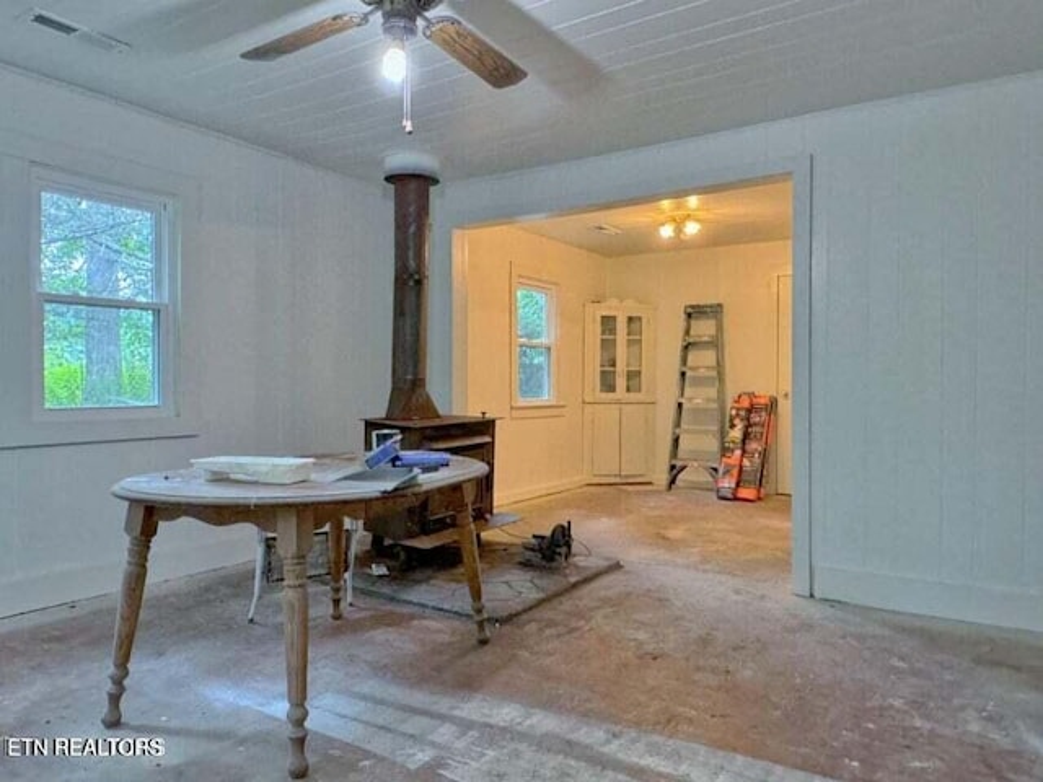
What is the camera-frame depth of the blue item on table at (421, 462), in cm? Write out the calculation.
Edge pixels: (392, 459), (450, 463)
Actual size across the view ≈ 21.2 cm
Size in pixels = √((450 − 392)² + (463 − 459)²) = 58 px
Focal length ≈ 710 px
Depth = focal length × actual size ÷ size in pixels = 710 × 21.2 ÷ 58 = 259.5 cm
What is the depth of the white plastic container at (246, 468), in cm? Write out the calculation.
Edge pixels: (192, 467), (312, 471)
Actual size across the view ≈ 36.7 cm
Size in pixels = √((312 − 192)² + (471 − 467)²) = 120 px
Depth = focal length × actual size ÷ size in pixels = 710 × 36.7 ÷ 120 = 217.1 cm
